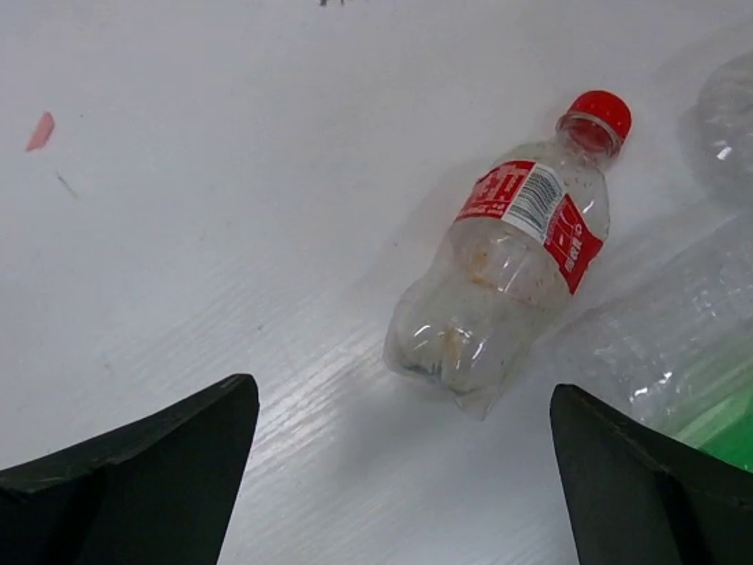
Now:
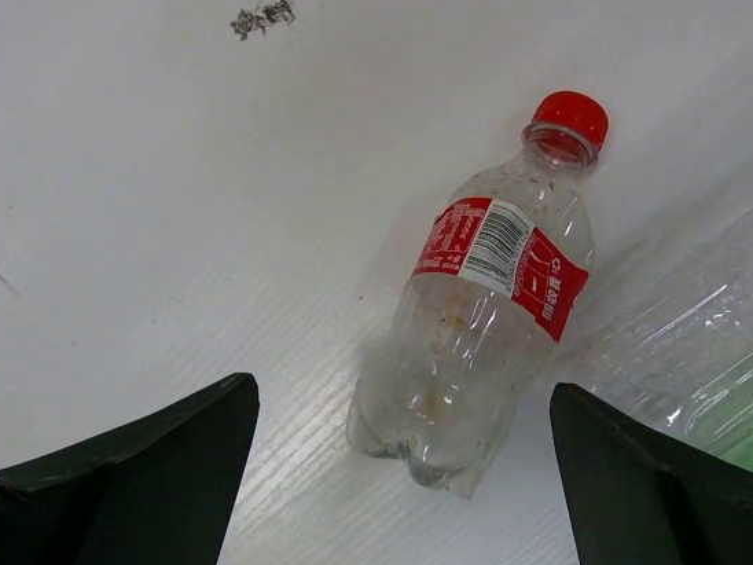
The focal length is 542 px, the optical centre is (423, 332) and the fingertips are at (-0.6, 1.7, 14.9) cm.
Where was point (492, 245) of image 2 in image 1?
[532, 198]
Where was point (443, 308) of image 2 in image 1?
[483, 247]
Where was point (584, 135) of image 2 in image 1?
[612, 127]
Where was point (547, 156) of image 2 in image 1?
[576, 144]
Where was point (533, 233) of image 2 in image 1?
[565, 197]
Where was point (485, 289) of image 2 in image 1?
[523, 234]
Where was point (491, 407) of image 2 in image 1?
[514, 337]
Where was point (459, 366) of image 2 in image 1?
[492, 296]
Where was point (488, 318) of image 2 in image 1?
[521, 259]
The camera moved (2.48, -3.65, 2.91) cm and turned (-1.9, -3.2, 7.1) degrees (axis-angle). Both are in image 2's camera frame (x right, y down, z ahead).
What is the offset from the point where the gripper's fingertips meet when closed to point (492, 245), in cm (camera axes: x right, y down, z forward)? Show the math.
Match in image 1: (532, 198)
Lens distortion: small
Without the rotation = (532, 198) rotated by (1.9, 3.2, -7.1) degrees = (546, 162)
Shift in y = 162 - 245 = -83 px
Pixels from centre = 162 - 332 = -170 px
Depth = (focal length * move down - pixels from centre * move ahead) / shift = (542 * (-3.65) - (-170) * 2.91) / (-83) = (-1978.3 - (-494.7)) / (-83) = -1483.6 / (-83) = 17.9 cm
Right of the camera = (x - centre x) * depth / focal length = (492 - 423) * 17.9 / 542 = 2.3 cm
Down from the camera = (y - centre y) * depth / focal length = (245 - 332) * 17.9 / 542 = -2.9 cm
Offset = (right, down, depth) - fingertips = (2.3, -2.9, 17.9) - (-0.6, 1.7, 14.9) = (2.9, -4.6, 3.0) cm
Between the fingers? no
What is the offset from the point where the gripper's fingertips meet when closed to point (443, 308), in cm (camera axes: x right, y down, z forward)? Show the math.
Match in image 1: (483, 247)
Lens distortion: small
Without the rotation = (483, 247) rotated by (1.9, 3.2, -7.1) degrees = (502, 219)
Shift in y = 219 - 308 = -89 px
Pixels from centre = 219 - 332 = -113 px
Depth = (focal length * move down - pixels from centre * move ahead) / shift = (542 * (-3.65) - (-113) * 2.91) / (-89) = (-1978.3 - (-328.83)) / (-89) = -1649.47 / (-89) = 18.5 cm
Right of the camera = (x - centre x) * depth / focal length = (443 - 423) * 18.5 / 542 = 0.7 cm
Down from the camera = (y - centre y) * depth / focal length = (308 - 332) * 18.5 / 542 = -0.8 cm
Offset = (right, down, depth) - fingertips = (0.7, -0.8, 18.5) - (-0.6, 1.7, 14.9) = (1.3, -2.5, 3.6) cm
Between the fingers? no
